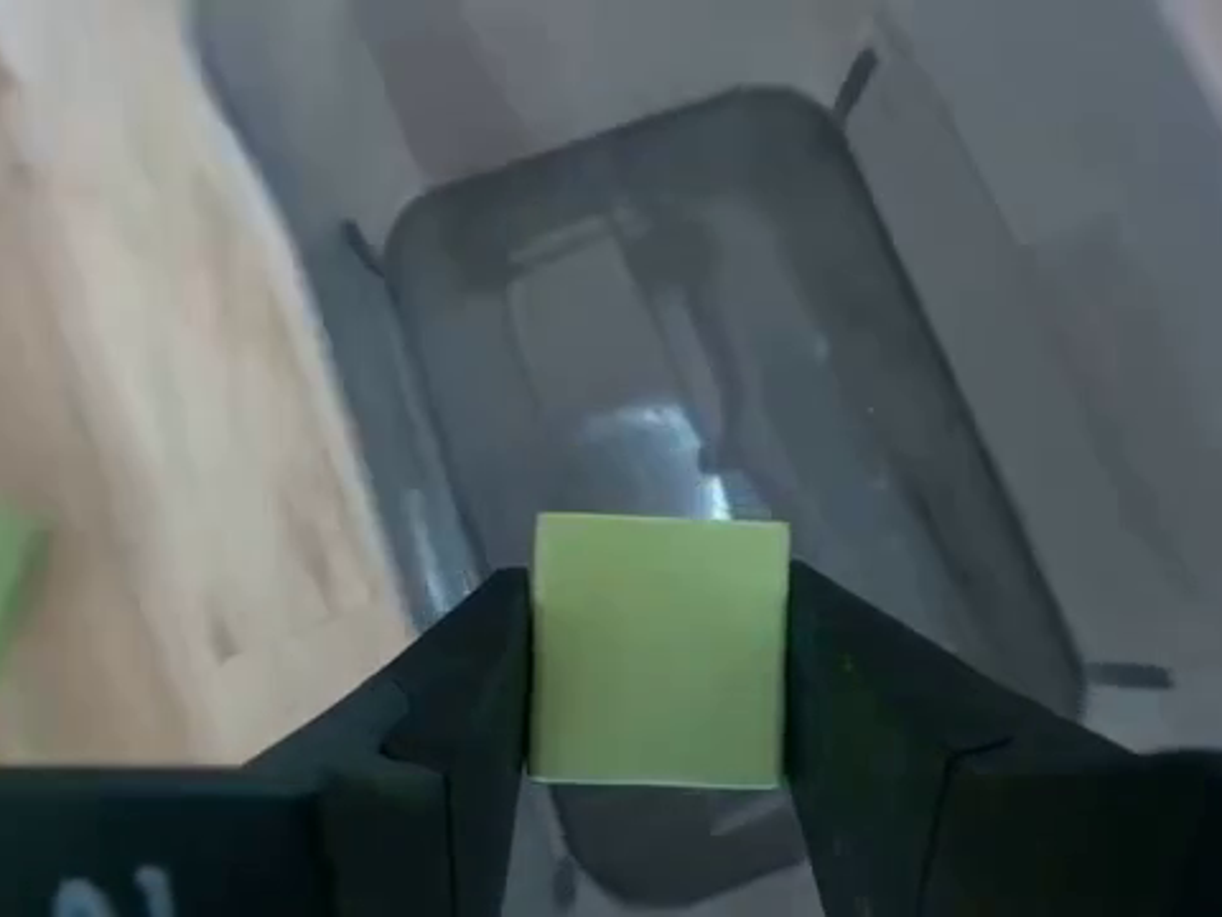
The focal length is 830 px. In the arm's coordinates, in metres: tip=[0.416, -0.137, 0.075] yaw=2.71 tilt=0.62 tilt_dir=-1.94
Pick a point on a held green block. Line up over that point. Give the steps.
Held green block: at (660, 650)
Where the gripper would land: (638, 601)
Offset right in the image ≈ 0.002 m
Offset up in the image ≈ -0.007 m
Image right, in the arm's axes = (cos(yaw), sin(yaw)) = (cos(2.71), sin(2.71)) = (-0.908, 0.418)
Image up, in the arm's axes = (-sin(yaw), cos(yaw)) = (-0.418, -0.908)
Move = offset right × image right + offset up × image up = 0.002 × (-0.908, 0.418) + (-0.007) × (-0.418, -0.908) = (0.001, 0.007) m
Goal = tip + move = (0.416, -0.137) + (0.001, 0.007) = (0.417, -0.130) m
Length of the move = √(0.001² + 0.007²) = 0.007 m
Lined up already (within 0.02 m)? 0.007 < 0.02, so yes
